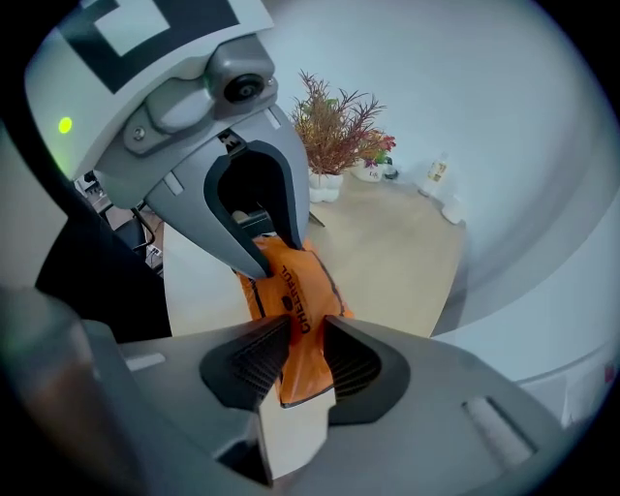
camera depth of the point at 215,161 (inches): 2.6
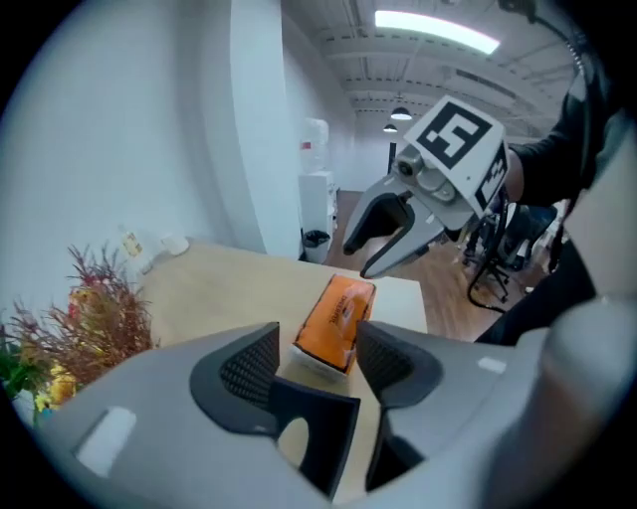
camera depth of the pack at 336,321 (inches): 7.9
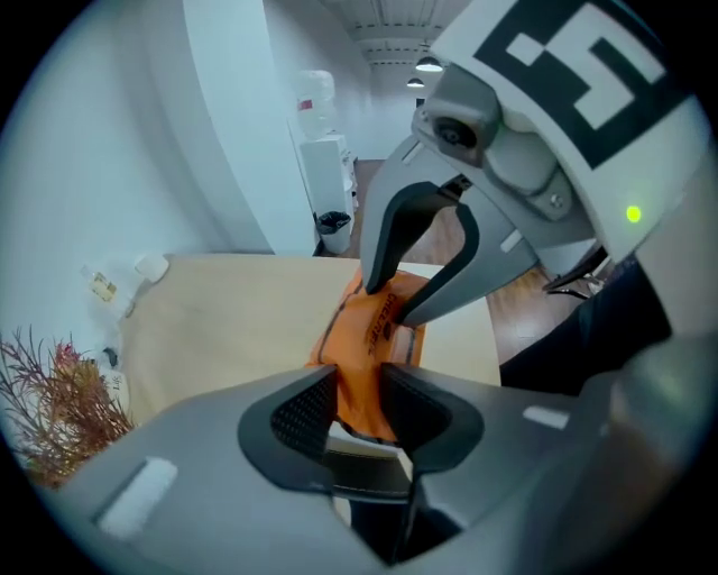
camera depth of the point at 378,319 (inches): 4.7
